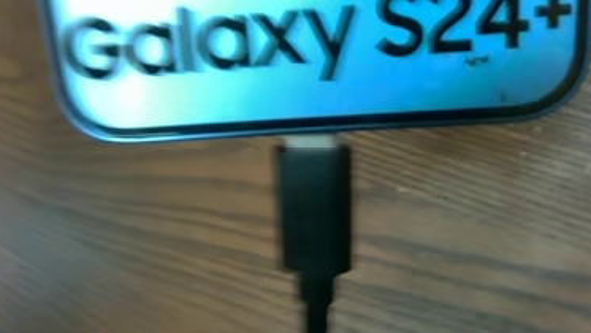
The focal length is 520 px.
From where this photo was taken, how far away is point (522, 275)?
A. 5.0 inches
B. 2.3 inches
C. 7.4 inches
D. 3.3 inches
C
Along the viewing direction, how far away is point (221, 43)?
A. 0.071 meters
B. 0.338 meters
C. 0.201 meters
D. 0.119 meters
A
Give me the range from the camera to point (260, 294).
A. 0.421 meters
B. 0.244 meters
B
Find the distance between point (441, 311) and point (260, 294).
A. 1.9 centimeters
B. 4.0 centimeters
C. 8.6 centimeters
C
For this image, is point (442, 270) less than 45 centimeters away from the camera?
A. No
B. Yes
B
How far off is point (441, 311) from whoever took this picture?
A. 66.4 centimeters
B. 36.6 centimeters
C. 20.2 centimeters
C
